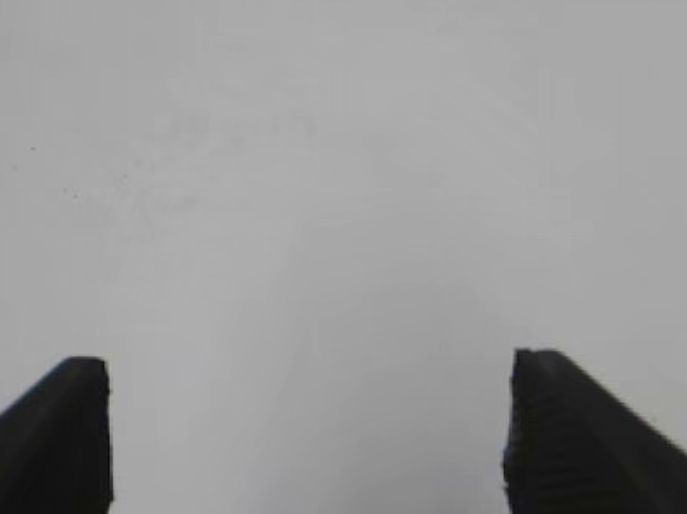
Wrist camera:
Seen from the camera, point (537, 177) lies at a depth of 473 mm.
Point (67, 413) appears at a camera distance of 99 mm.
Point (319, 144) and point (119, 177) are 114 mm apart.
As the crow flies, point (285, 233) to point (471, 165) is 116 mm.
The straight-line distance between point (537, 177) and point (67, 413) is 404 mm.
The distance between the lens and point (471, 165) is 476 mm.
